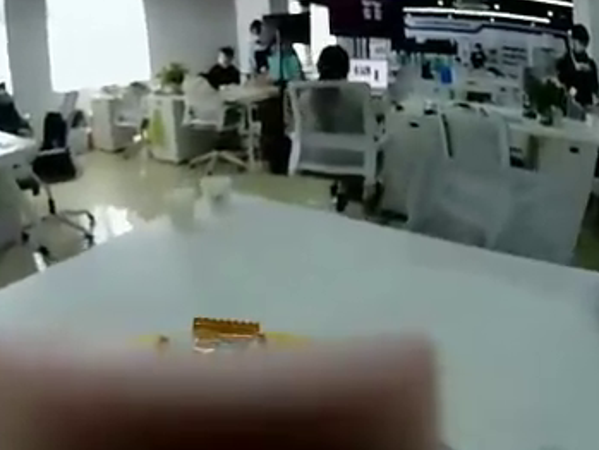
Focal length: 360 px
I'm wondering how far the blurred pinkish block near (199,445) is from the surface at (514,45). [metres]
6.410 m

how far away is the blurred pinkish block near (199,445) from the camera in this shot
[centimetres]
35.1 cm

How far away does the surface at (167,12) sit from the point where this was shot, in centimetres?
479.8 cm

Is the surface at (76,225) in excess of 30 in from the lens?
Yes

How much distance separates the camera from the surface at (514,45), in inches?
183.2 in

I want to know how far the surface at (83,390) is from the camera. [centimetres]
38.1 cm

